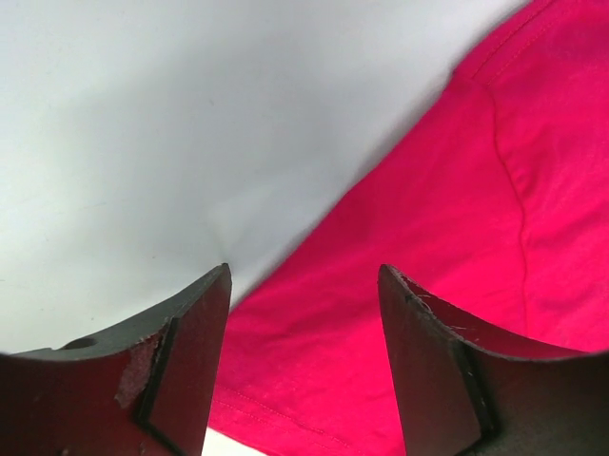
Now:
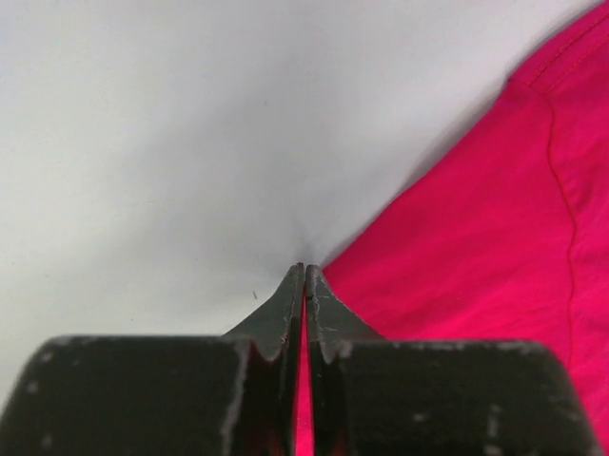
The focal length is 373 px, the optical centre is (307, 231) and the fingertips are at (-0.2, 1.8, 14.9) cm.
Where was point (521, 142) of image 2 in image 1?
[467, 133]
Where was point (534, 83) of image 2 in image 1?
[476, 75]
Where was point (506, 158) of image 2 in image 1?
[453, 149]
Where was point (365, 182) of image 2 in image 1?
[312, 182]
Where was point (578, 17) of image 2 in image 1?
[515, 11]
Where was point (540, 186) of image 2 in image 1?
[488, 175]
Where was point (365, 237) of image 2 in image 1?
[313, 236]
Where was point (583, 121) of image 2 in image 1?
[526, 110]
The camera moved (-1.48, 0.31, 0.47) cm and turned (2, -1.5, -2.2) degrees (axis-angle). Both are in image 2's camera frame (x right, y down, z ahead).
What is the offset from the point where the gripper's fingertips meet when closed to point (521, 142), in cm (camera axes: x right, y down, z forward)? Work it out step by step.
In image 1: (467, 133)
Lens distortion: small
With the camera's turn undone = (467, 133) rotated by (-2, 1.5, 2.2) degrees = (481, 152)
Disparity in x = 481 - 521 = -40 px
Pixels from centre = 481 - 307 = 174 px
Depth = (focal length * move right - pixels from centre * move ahead) / disparity = (373 * (-1.48) - 174 * 0.47) / (-40) = (-552.04 - 81.78) / (-40) = -633.82 / (-40) = 15.8 cm
Right of the camera = (x - centre x) * depth / focal length = (521 - 307) * 15.8 / 373 = 9.1 cm
Down from the camera = (y - centre y) * depth / focal length = (142 - 231) * 15.8 / 373 = -3.8 cm
Offset = (right, down, depth) - fingertips = (9.1, -3.8, 15.8) - (-0.2, 1.8, 14.9) = (9.3, -5.6, 0.9) cm
Between the fingers? no
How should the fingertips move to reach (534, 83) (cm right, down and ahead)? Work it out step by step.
In image 1: (476, 75)
Lens distortion: small
With the camera's turn undone = (476, 75) rotated by (-2, 1.5, 2.2) degrees = (491, 95)
Disparity in x = 491 - 534 = -43 px
Pixels from centre = 491 - 307 = 184 px
Depth = (focal length * move right - pixels from centre * move ahead) / disparity = (373 * (-1.48) - 184 * 0.47) / (-43) = (-552.04 - 86.48) / (-43) = -638.52 / (-43) = 14.8 cm
Right of the camera: about 9.1 cm
Down from the camera: about -6.0 cm
Offset = (right, down, depth) - fingertips = (9.1, -6.0, 14.8) - (-0.2, 1.8, 14.9) = (9.3, -7.8, -0.1) cm
Between the fingers? no
